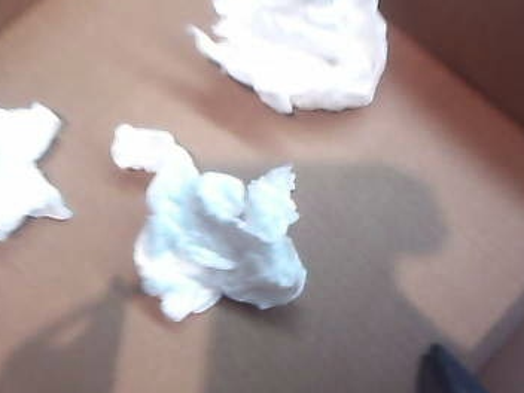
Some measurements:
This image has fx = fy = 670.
**Distance, please: fingertips to the low brown cardboard paper box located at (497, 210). Answer in a sentence.**
Distance is 0.145 m.

